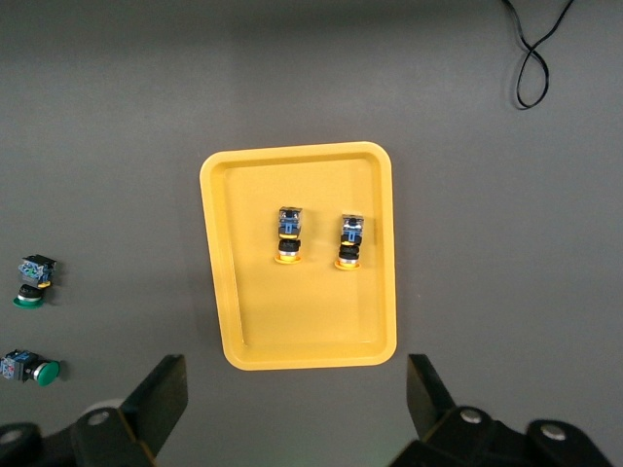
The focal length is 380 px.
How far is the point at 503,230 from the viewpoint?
55.1 centimetres

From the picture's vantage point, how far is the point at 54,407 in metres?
0.653

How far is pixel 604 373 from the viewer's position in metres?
0.591

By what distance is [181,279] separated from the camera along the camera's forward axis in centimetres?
59.2

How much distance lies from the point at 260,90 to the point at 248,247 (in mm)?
227

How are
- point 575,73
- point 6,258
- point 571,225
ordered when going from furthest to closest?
point 6,258, point 571,225, point 575,73

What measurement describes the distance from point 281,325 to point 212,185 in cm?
24.2

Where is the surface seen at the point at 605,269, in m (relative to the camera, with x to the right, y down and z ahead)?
(0.435, 0.051, 0.556)

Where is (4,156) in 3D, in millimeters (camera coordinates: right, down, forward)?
(-468, -119, 564)

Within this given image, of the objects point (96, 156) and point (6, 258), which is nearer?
point (96, 156)

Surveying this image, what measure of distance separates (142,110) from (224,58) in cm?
14.0

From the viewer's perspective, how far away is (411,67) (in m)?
0.510

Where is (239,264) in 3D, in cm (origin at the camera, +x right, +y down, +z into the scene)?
(-11.4, 4.5, 57.8)

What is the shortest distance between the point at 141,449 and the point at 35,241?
643 mm

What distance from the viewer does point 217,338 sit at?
0.610 m

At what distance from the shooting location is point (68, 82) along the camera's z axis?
1.760ft

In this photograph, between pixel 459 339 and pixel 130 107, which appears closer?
pixel 130 107

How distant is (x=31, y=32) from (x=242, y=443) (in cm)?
71.3

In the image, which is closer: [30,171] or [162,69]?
[162,69]

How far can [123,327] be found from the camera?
61.4cm

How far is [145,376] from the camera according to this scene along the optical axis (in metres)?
0.631

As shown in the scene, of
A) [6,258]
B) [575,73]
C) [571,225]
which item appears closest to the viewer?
[575,73]

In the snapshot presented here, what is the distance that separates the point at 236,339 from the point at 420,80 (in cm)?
46.6
